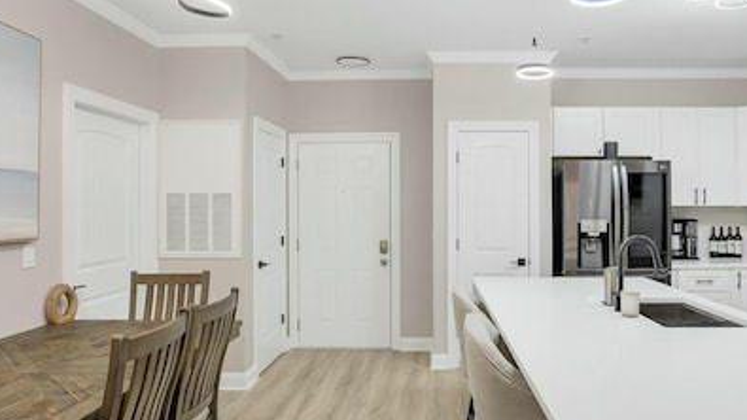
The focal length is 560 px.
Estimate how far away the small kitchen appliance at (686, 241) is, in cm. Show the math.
Endpoints: (684, 218), (684, 259)
True size ≈ 37.5 cm
Size in the image = 259 - 218 = 41 px
Distance = focal length * true size / size in the image = 560 * 37.5 / 41 = 512.2 cm
